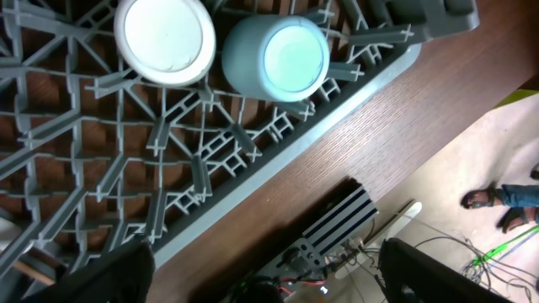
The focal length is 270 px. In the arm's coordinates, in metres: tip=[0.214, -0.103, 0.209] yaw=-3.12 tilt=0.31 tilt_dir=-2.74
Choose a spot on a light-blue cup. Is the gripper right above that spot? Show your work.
Light-blue cup: at (275, 49)
Going straight down, the gripper lands at: (212, 127)
Gap right in the image ≈ 0.038 m
Gap up in the image ≈ 0.071 m
Image right, in the arm's axes = (cos(yaw), sin(yaw)) = (cos(-3.12), sin(-3.12)) = (-1.000, -0.022)
Image up, in the arm's axes = (-sin(yaw), cos(yaw)) = (0.022, -1.000)
Move = gap right × image right + gap up × image up = 0.038 × (-1.000, -0.022) + 0.071 × (0.022, -1.000) = (-0.036, -0.072) m
New position = tip + move = (0.214, -0.103) + (-0.036, -0.072) = (0.178, -0.175) m
Distance to move = √((-0.036)² + (-0.072)²) = 0.080 m
Lined up (within 0.02 m)? 0.080 ≥ 0.02, so no
